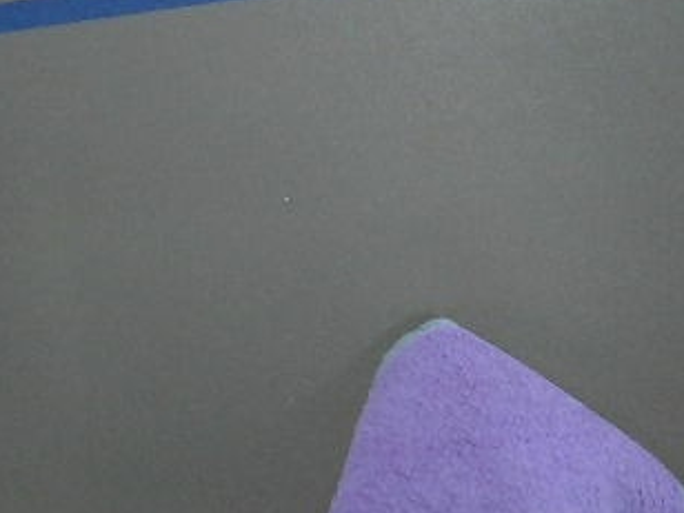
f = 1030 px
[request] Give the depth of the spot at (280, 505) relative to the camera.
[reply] ~0.260 m
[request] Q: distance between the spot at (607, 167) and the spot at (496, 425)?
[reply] ~0.081 m
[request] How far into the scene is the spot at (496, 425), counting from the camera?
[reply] ~0.259 m
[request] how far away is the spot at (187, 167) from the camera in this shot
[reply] ~0.279 m
